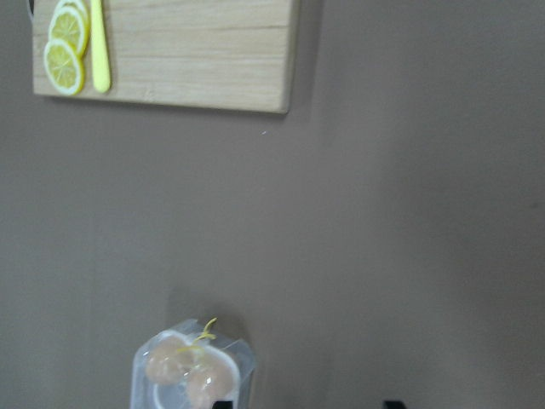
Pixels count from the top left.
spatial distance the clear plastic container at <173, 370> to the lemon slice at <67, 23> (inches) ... 15
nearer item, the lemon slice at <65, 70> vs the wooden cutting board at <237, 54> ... wooden cutting board
